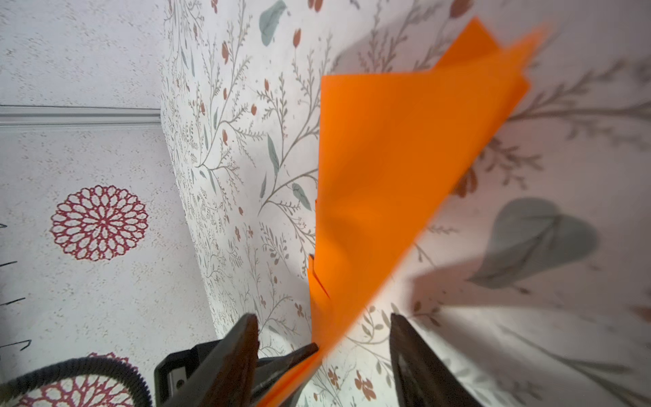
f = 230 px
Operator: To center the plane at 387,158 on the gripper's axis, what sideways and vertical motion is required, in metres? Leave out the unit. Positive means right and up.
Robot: 0.027, 0.060
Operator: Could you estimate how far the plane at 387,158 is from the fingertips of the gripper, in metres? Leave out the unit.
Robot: 0.070
